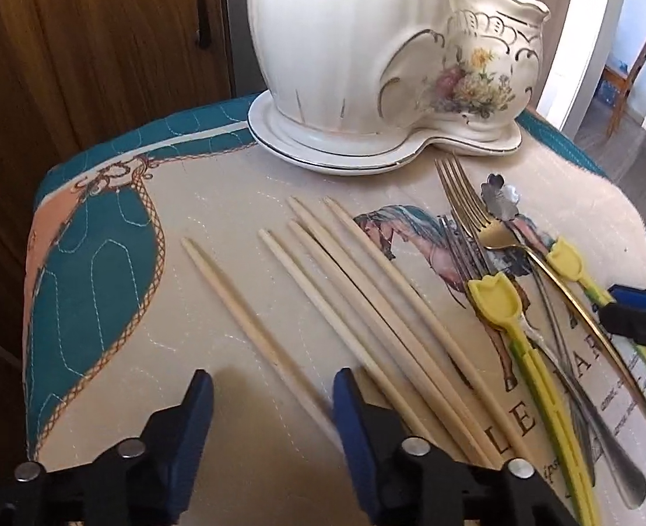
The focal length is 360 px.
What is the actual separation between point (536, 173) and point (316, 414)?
22.7 cm

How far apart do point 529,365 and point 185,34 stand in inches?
15.82

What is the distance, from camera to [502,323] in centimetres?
14.2

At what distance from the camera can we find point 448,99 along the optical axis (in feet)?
0.559

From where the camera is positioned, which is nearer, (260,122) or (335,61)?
(335,61)

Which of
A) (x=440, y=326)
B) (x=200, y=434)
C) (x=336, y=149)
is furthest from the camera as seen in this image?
(x=336, y=149)

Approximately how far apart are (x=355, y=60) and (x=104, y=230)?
0.459ft

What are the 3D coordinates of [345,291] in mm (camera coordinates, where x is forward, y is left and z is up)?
(151, -10, -12)

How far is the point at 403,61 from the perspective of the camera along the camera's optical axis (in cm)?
12.8

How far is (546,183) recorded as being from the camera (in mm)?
221

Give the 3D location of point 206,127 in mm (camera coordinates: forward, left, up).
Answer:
(211, 72, 89)

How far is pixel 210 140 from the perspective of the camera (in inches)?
8.03

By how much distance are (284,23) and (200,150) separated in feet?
0.329

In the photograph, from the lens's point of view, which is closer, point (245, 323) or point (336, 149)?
point (245, 323)

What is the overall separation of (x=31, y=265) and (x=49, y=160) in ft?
0.763

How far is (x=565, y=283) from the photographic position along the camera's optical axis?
0.546 ft

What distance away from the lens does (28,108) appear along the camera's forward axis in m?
0.242

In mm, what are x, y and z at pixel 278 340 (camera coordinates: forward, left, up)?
(135, 17, -30)

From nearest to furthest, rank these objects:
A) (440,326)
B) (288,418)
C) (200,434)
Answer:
1. (200,434)
2. (288,418)
3. (440,326)

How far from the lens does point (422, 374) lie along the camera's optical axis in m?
0.131

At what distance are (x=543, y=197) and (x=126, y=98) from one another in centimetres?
39.1

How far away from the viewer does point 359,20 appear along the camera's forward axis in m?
0.112

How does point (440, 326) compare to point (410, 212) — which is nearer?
point (440, 326)
